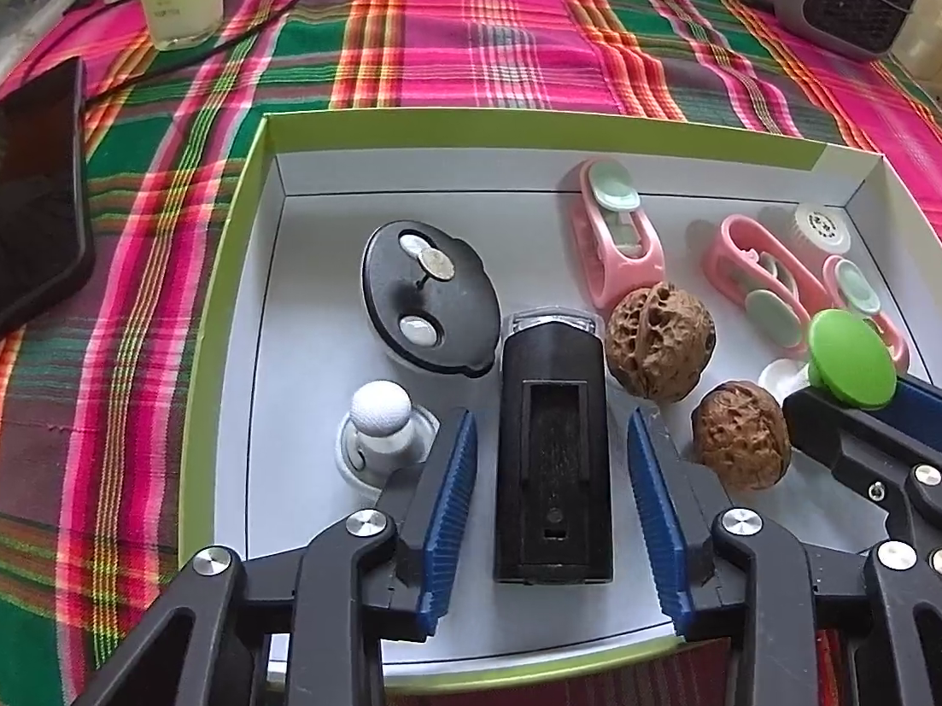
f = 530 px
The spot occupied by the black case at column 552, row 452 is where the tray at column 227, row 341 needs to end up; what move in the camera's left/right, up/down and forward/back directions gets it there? Right 77 millimeters, down 23 millimeters, forward 2 millimeters
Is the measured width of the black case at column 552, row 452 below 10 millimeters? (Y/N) N
